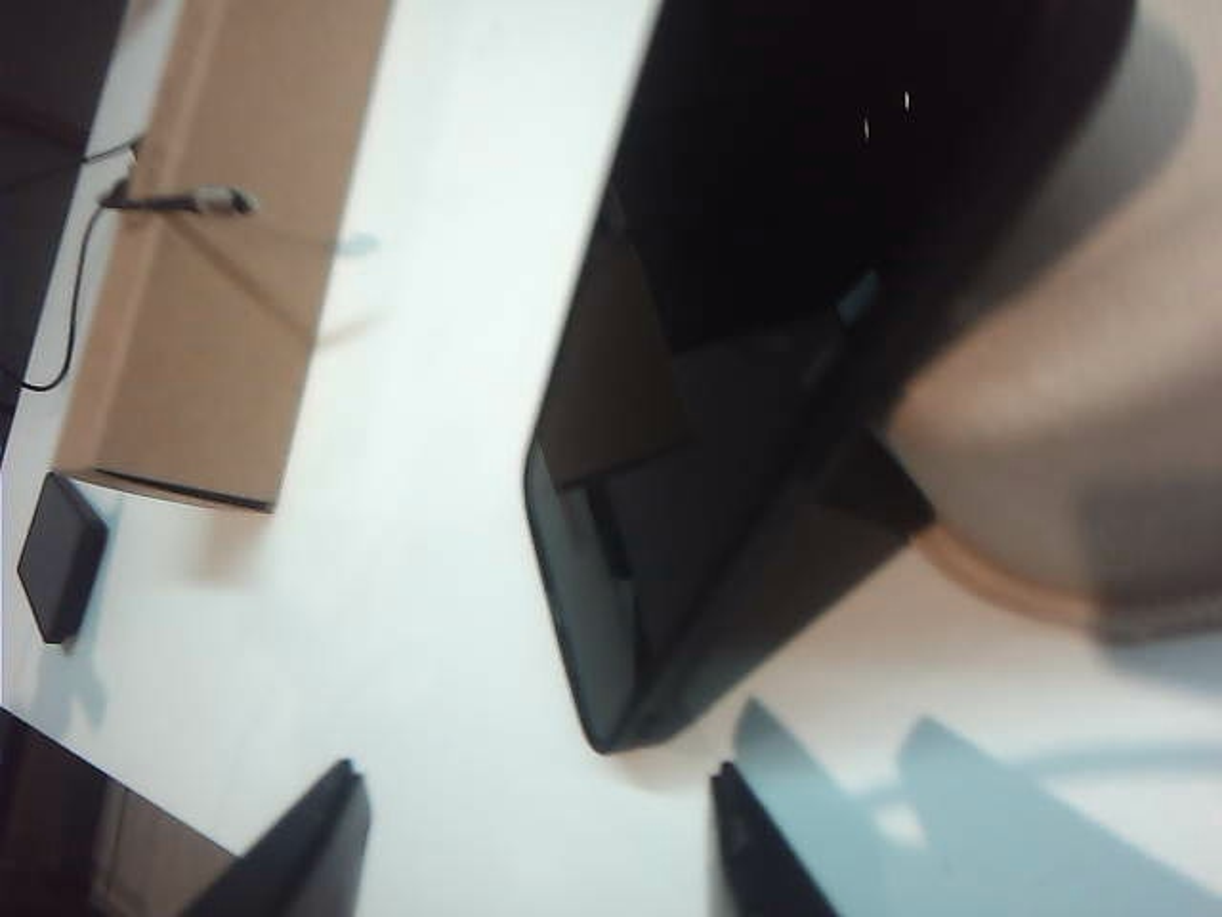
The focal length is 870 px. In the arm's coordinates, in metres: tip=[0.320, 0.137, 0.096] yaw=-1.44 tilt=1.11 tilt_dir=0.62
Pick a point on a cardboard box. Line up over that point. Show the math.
Cardboard box: pixel (205, 316)
Spot straight below the gripper: (889, 798)
Gap right in the image: about -0.241 m
Gap up in the image: about 0.166 m
Image right, in the arm's axes = (cos(yaw), sin(yaw)) = (cos(-1.44), sin(-1.44)) = (0.130, -0.991)
Image up, in the arm's axes = (-sin(yaw), cos(yaw)) = (0.991, 0.130)
Move = gap right * image right + gap up * image up = -0.241 * (0.130, -0.991) + 0.166 * (0.991, 0.130) = (0.133, 0.260) m
New position = tip + move = (0.320, 0.137) + (0.133, 0.260) = (0.453, 0.397) m
Length of the move = sqrt(0.133^2 + 0.260^2) = 0.292 m
Lined up to begin with (within 0.02 m)? 0.292 >= 0.02, so no
